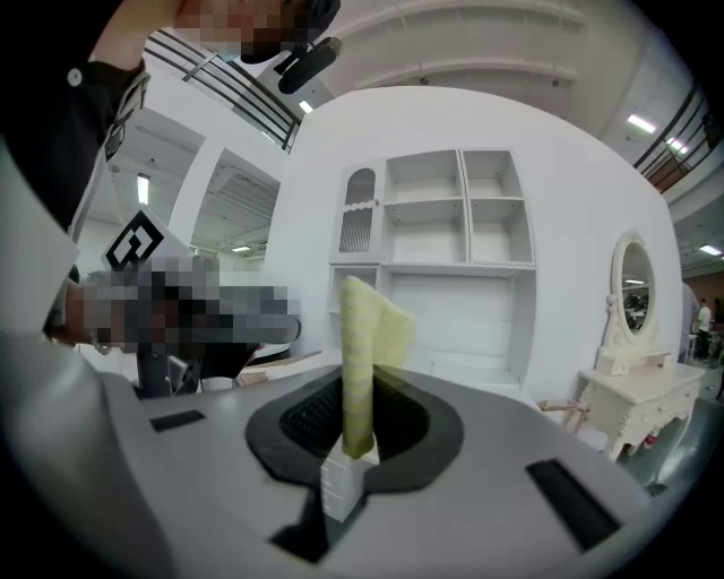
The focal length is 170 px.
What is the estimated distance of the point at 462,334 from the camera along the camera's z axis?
85.4 cm

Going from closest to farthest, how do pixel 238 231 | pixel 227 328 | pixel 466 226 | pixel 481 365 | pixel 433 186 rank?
pixel 227 328, pixel 466 226, pixel 481 365, pixel 433 186, pixel 238 231

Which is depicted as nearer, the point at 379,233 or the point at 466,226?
the point at 466,226

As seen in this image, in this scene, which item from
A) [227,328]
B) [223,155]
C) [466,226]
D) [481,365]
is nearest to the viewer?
[227,328]

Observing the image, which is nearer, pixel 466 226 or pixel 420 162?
pixel 466 226

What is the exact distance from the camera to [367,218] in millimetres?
877

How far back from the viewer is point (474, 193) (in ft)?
2.89

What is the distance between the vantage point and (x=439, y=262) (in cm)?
71.3

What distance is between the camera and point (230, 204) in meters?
2.27

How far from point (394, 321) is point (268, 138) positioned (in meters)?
2.48

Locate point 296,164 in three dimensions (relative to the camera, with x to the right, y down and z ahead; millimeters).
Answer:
(-772, -1409, 1694)

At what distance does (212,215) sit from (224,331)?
13.029 feet

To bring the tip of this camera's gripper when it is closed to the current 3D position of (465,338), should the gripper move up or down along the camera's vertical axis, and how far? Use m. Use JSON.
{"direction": "down", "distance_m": 0.244}

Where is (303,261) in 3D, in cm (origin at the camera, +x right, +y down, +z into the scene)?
(-51.1, -20.0, 142.7)

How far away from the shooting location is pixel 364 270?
0.91 metres

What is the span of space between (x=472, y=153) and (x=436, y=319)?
0.94 m

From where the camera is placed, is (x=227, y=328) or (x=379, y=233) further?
(x=379, y=233)

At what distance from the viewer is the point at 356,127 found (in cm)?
138.1

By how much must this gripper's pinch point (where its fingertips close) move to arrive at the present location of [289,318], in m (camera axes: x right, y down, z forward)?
(-0.052, -0.026, 0.022)

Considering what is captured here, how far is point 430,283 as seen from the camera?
0.96 m

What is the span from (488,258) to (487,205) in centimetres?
29.3

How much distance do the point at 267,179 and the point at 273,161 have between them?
229mm

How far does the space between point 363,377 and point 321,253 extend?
4.399 ft

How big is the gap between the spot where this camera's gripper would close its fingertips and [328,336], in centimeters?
86.5

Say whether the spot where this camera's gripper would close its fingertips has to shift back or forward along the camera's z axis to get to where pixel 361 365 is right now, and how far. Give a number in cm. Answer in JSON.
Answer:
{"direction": "back", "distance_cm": 2.1}

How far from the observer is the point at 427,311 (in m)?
0.95

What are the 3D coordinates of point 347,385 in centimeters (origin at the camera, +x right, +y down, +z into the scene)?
(-0.8, 5.3, 8.3)
